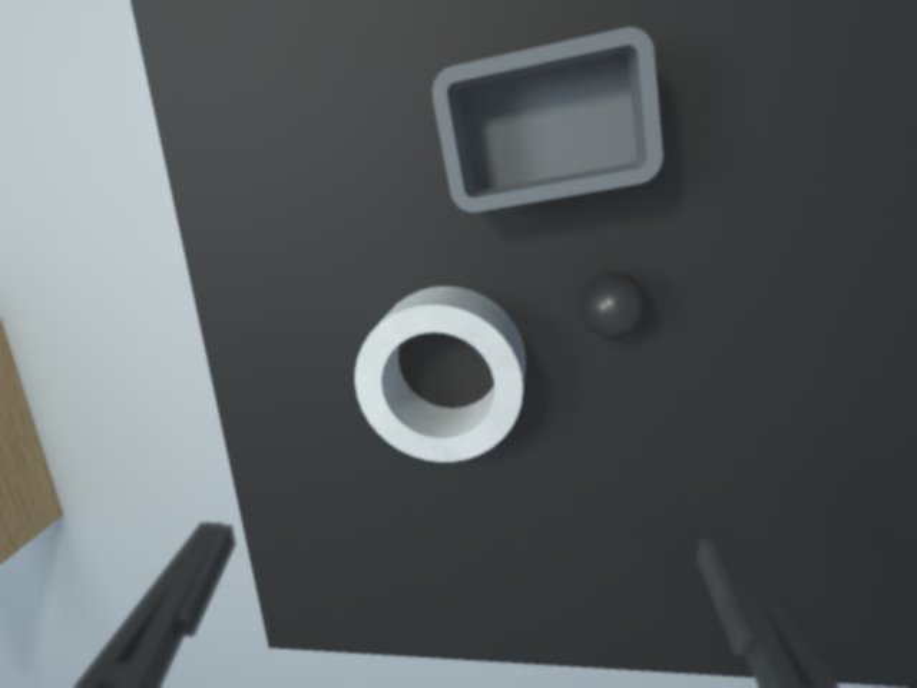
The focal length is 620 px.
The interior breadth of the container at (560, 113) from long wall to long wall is 2.5in.
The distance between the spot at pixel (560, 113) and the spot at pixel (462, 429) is 8.4in.
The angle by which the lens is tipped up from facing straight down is 21 degrees.
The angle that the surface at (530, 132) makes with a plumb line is 90 degrees.
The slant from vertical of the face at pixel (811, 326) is 90 degrees.
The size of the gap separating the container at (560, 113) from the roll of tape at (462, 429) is 2.4in.
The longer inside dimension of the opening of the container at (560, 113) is 4.0in.
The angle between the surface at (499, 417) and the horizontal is 0 degrees.
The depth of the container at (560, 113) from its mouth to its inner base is 1.9in.
